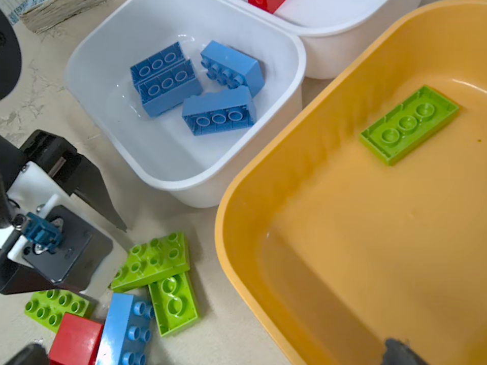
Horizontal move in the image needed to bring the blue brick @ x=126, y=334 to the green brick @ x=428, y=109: right.
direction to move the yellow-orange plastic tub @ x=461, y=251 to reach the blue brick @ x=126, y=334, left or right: left
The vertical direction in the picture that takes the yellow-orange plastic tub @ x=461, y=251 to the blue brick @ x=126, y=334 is down.
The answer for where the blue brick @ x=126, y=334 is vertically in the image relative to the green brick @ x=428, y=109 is down.
